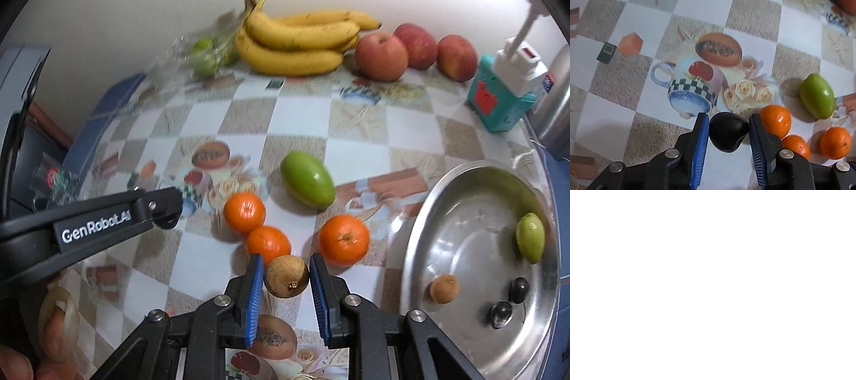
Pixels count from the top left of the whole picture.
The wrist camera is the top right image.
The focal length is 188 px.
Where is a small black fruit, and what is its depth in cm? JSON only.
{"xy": [728, 135], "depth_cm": 11.7}
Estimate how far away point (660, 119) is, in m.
0.18
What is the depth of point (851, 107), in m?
0.21
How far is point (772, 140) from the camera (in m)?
0.09
